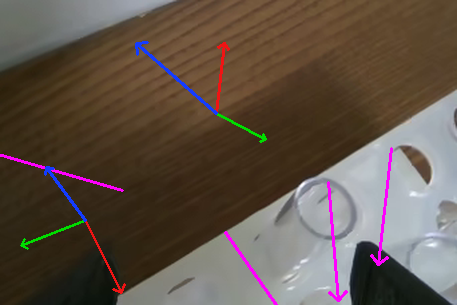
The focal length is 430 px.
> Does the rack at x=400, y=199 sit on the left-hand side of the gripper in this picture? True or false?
false
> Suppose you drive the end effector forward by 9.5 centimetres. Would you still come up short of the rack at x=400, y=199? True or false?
false
